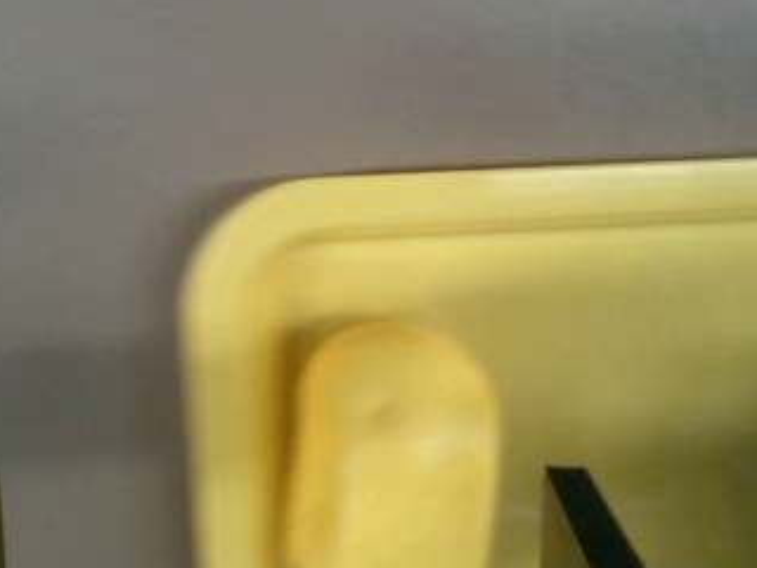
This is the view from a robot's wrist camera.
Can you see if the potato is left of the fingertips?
no

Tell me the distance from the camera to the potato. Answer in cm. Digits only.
24.7

